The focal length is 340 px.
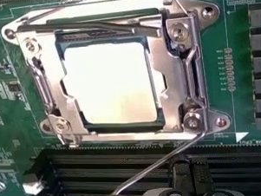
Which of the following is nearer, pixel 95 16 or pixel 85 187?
pixel 95 16

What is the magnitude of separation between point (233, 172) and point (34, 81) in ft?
0.37

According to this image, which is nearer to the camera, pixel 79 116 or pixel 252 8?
pixel 252 8

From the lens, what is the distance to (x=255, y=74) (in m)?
0.14

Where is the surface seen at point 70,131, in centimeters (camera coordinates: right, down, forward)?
(-3.1, 1.7, 18.6)

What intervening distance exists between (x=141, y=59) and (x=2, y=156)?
0.399 feet

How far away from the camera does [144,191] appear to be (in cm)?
20.3

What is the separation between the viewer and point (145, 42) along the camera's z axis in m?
0.14

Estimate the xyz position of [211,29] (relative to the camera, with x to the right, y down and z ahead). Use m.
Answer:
(0.034, -0.029, 0.141)

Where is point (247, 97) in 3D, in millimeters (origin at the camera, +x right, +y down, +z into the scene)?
(54, 0, 155)

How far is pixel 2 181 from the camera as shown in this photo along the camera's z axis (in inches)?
9.25

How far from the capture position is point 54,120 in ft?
0.61

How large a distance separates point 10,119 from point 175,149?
9.4cm

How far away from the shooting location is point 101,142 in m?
0.19

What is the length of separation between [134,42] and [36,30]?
0.151ft

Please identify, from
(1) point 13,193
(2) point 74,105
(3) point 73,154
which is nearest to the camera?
(2) point 74,105

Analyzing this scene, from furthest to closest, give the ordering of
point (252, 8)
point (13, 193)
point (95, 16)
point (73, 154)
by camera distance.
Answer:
point (13, 193)
point (73, 154)
point (95, 16)
point (252, 8)

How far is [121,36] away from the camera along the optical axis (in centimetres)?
14.7

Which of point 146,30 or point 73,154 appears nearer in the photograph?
point 146,30

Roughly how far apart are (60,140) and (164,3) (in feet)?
0.34

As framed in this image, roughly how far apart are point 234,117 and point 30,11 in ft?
0.35

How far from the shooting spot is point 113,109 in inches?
6.62

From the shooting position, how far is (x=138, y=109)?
16.4 centimetres
